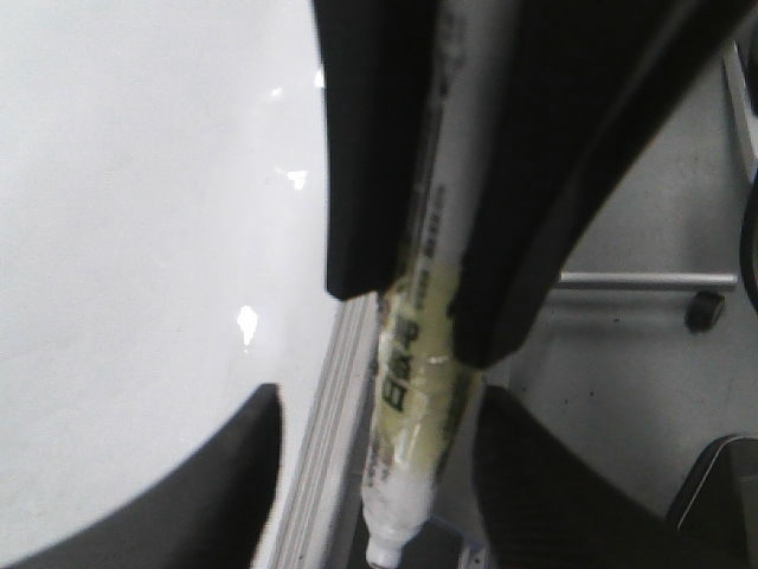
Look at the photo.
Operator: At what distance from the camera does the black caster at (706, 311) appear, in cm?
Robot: 98.8 cm.
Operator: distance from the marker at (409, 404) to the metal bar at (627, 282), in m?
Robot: 1.060 m.
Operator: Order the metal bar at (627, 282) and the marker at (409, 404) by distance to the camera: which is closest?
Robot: The marker.
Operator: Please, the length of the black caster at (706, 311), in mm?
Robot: 78 mm.
